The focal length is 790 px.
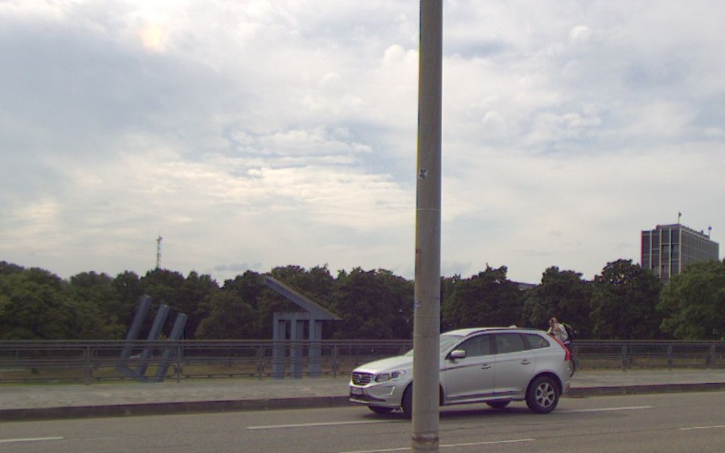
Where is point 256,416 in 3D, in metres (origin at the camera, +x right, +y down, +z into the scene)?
(-1.76, 3.04, 13.06)

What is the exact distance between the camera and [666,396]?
1731cm

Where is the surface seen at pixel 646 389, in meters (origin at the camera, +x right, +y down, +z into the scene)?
(7.36, 4.02, 19.88)

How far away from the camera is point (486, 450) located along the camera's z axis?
859 centimetres

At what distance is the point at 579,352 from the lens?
52.0 ft

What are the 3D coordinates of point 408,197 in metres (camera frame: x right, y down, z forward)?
(0.32, -0.19, 5.52)

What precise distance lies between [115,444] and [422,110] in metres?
6.01

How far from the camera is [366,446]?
29.7ft

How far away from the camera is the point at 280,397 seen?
1668 centimetres

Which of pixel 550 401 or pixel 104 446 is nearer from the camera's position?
pixel 104 446

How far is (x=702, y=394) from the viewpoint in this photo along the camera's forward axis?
1792 centimetres

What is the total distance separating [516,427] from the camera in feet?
36.3

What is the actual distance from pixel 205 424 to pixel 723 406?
9507 mm

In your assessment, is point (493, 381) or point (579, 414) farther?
point (493, 381)

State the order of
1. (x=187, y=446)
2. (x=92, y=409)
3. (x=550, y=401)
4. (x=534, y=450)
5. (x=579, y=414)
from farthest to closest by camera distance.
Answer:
(x=550, y=401) > (x=92, y=409) > (x=579, y=414) > (x=187, y=446) > (x=534, y=450)

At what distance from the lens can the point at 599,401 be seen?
16101 mm

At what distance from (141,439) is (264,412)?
3878 mm

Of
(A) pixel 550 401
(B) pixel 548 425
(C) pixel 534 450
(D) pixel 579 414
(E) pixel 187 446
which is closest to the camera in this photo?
(C) pixel 534 450

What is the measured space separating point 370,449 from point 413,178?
4168 mm

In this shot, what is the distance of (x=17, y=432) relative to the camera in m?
10.7

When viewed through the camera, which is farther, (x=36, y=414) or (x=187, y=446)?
(x=36, y=414)

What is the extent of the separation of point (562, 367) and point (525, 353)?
1051mm

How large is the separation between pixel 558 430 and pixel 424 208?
6239mm
